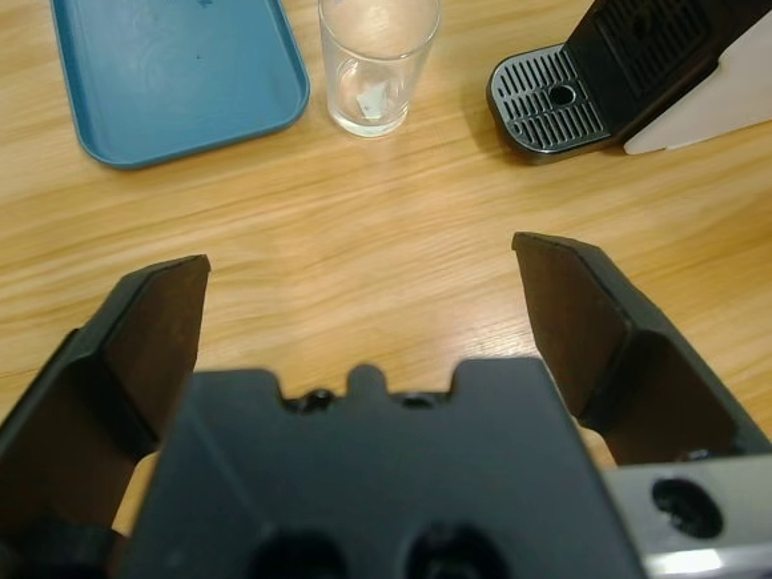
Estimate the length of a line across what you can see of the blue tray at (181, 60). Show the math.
True span ≈ 17.1 cm
Edge pixels: (61, 60), (284, 14)
Apparent span = √((284 - 61)² + (60 - 14)²) = 228 px
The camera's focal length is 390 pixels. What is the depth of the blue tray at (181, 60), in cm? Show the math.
Distance from the camera = focal length · true span / apparent span = 390 · 17.1 / 228 = 29.3 cm
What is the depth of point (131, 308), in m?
0.08
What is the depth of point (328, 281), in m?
0.28
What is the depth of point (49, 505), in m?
0.06
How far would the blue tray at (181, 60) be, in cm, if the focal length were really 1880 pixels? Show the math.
Distance from the camera = focal length · true span / apparent span = 1880 · 17.1 / 228 = 141.0 cm
